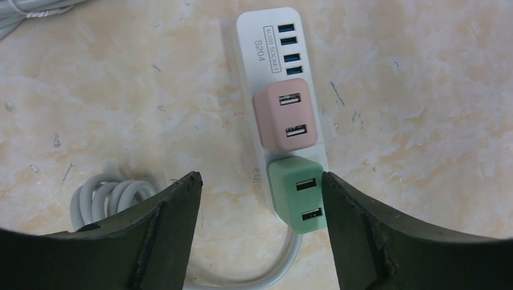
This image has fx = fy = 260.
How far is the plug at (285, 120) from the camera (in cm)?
14.5
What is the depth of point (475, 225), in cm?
26.7
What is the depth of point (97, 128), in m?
0.197
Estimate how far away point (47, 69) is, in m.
0.190
